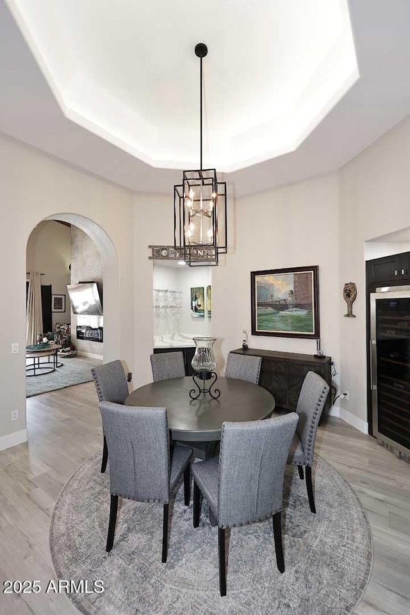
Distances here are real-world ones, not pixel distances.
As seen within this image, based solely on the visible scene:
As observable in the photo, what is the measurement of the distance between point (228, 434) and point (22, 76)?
3019 mm

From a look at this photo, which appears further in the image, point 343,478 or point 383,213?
point 383,213

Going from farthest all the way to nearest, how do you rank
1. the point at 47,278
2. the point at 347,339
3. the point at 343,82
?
1. the point at 47,278
2. the point at 347,339
3. the point at 343,82

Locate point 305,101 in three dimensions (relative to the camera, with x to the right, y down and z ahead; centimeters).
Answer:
(106, -216, 309)

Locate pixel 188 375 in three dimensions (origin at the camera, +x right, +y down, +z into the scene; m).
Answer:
(-0.28, 1.16, 5.07)

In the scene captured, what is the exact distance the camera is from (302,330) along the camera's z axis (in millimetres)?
4195

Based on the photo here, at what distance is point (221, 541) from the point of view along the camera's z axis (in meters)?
1.61

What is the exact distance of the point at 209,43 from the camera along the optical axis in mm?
2514

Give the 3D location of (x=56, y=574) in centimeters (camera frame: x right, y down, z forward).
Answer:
(-86, 154, 169)

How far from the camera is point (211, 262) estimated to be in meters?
4.57

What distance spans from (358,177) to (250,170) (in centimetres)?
131

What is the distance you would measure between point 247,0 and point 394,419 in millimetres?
3865

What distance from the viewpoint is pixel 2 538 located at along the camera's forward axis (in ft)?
6.44

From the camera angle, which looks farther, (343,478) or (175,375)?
(175,375)

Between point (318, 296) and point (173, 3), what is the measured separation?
11.1ft

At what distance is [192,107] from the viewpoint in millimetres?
3359

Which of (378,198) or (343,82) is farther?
(378,198)

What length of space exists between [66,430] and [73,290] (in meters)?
5.98

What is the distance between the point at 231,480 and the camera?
5.21 ft

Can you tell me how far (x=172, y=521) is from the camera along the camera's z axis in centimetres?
211

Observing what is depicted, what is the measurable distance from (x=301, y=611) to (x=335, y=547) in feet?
1.68

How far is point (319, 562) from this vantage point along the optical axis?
176 cm

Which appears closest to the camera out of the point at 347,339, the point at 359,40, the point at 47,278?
the point at 359,40
